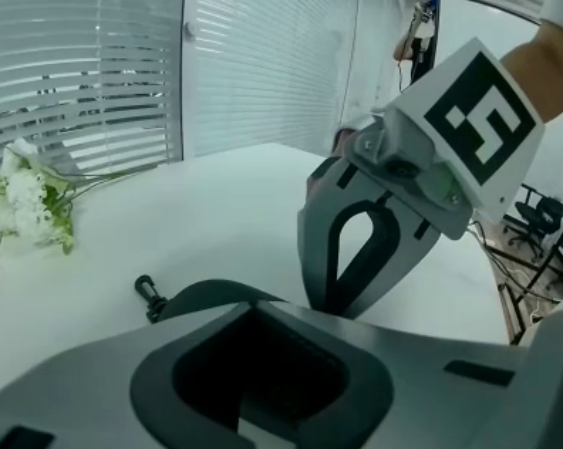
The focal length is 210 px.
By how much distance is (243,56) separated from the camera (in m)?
0.44

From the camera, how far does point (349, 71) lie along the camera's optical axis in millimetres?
1041

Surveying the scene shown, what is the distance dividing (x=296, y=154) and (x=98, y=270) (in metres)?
0.56

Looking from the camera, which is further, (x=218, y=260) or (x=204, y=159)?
(x=204, y=159)

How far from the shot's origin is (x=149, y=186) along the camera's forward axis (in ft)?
1.03

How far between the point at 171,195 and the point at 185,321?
10.73 inches

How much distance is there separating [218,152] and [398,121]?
501 millimetres

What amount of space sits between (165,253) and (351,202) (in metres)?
0.19

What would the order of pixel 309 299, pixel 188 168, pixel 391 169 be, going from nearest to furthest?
pixel 391 169, pixel 309 299, pixel 188 168

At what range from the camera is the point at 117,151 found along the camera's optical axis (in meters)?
0.32

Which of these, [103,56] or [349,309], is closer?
[349,309]

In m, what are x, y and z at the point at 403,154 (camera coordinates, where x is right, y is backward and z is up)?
(0.063, -0.101, 0.035)

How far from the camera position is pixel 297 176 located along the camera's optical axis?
0.46 meters

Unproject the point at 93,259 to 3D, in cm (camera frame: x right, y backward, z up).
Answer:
(-19.3, -17.4, -4.1)

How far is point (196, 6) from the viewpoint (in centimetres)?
27.6

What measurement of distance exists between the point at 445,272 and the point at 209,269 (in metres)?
0.31

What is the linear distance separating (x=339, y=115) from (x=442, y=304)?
3.987 ft

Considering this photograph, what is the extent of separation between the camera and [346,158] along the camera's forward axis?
0.421 feet

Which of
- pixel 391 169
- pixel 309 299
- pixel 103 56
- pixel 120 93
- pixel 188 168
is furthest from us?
pixel 188 168

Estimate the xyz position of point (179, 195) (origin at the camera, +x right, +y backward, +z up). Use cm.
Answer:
(-15.9, -31.1, 4.4)

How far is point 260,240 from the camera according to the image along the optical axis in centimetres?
26.0

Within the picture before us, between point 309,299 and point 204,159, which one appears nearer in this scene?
point 309,299

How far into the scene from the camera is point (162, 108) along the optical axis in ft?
1.15
